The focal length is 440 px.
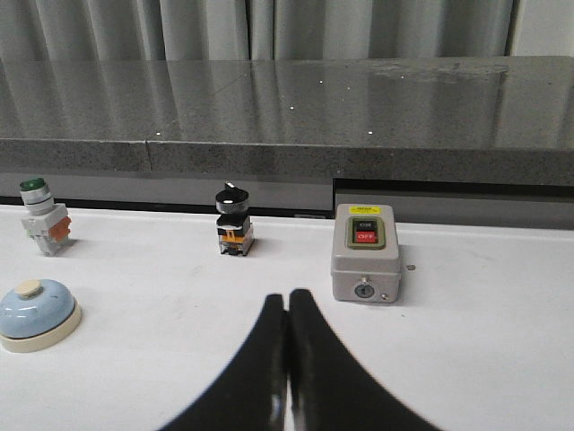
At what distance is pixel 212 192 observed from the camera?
0.556m

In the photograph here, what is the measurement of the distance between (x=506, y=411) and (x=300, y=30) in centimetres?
93.1

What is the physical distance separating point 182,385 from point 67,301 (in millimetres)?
132

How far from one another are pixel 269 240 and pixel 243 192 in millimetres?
72

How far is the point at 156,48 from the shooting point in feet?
3.621

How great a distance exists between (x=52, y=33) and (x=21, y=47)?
136 mm

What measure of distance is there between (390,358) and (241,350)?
0.282 m

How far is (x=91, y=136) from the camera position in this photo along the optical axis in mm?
552

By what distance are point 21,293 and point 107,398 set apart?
0.383 feet

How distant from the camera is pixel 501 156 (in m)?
0.455

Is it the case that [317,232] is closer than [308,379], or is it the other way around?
[308,379]

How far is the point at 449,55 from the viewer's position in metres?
1.032

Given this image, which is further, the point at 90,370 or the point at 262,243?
the point at 262,243

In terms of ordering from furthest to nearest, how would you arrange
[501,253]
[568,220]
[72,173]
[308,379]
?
[72,173] > [568,220] > [501,253] > [308,379]

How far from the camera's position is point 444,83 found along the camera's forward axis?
0.763 metres

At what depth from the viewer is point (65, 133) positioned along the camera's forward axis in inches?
22.36

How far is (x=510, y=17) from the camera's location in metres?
0.979

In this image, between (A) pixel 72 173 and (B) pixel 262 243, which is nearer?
(B) pixel 262 243

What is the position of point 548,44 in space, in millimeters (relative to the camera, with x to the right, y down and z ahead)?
(573, -348, 965)

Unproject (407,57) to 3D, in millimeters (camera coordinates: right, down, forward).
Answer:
(294, -349, 1056)

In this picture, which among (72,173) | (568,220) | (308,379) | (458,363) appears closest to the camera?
(308,379)

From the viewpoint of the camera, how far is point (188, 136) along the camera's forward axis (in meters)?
0.538

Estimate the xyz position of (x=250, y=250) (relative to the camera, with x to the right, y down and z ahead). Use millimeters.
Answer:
(-36, 50, 480)
